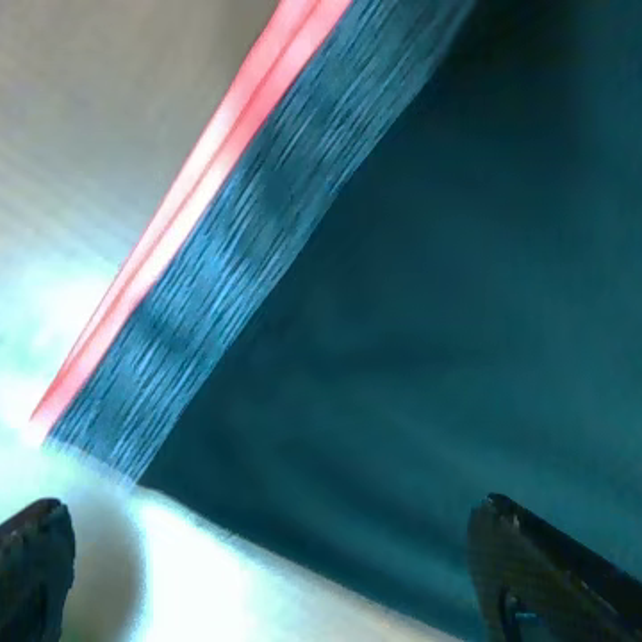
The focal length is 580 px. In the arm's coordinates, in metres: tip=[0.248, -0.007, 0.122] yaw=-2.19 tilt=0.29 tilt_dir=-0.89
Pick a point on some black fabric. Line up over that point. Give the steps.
Black fabric: pixel (539, 332)
Going straight down, the gripper lands at: (244, 346)
Gap right in the picture: about 0.117 m
Gap up in the picture: about 0.006 m
Picture right, in the arm's axes = (cos(yaw), sin(yaw)) = (cos(-2.19), sin(-2.19)) = (-0.580, -0.814)
Picture up, in the arm's axes = (-sin(yaw), cos(yaw)) = (0.814, -0.580)
Move = gap right * picture right + gap up * picture up = 0.117 * (-0.580, -0.814) + 0.006 * (0.814, -0.580) = (-0.063, -0.099) m
Target = tip + move = (0.248, -0.007) + (-0.063, -0.099) = (0.185, -0.106) m
Length of the move = sqrt((-0.063)^2 + (-0.099)^2) = 0.117 m
Lined up already (within 0.02 m)? 0.117 >= 0.02, so no
